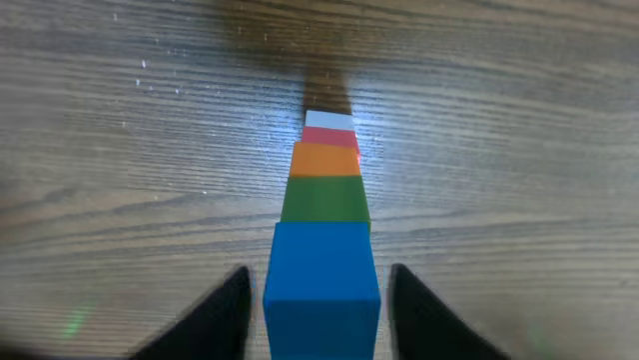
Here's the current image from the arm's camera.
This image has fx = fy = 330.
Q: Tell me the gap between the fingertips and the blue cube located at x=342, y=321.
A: roughly 2.8cm
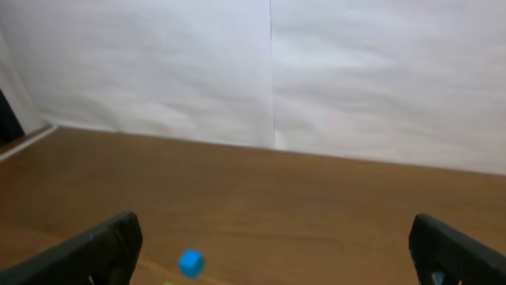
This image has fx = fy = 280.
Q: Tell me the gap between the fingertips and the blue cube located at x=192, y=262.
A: roughly 37.8cm
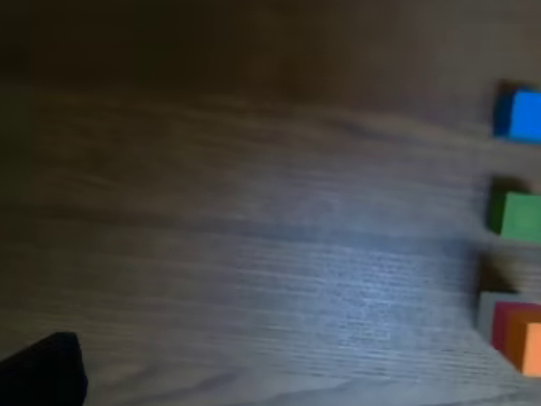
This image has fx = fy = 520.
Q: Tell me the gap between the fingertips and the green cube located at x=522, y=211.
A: roughly 22.4cm
